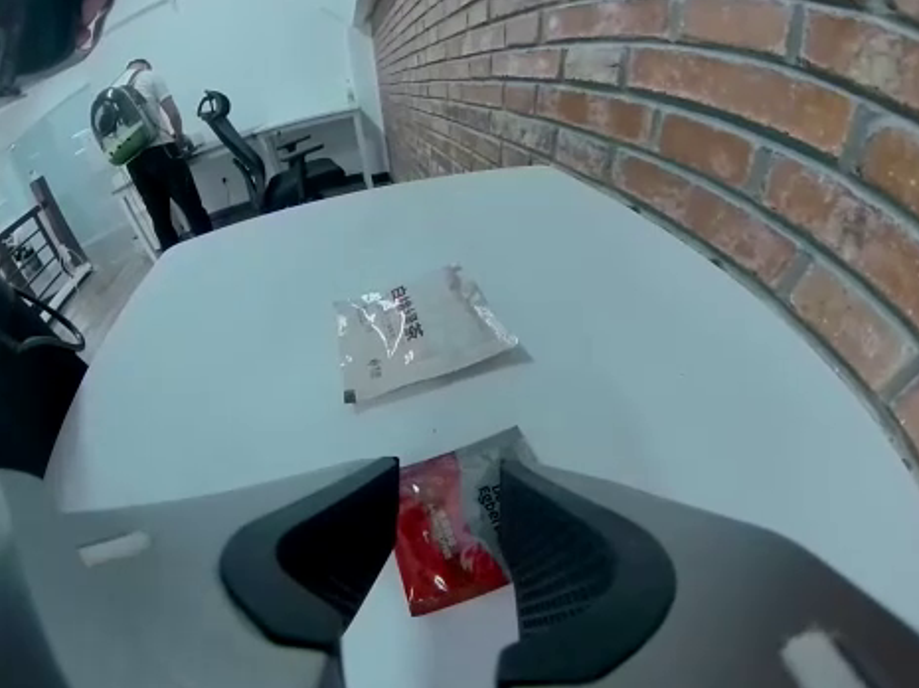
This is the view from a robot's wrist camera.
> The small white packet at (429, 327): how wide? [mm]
93
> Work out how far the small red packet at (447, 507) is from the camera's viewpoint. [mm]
111
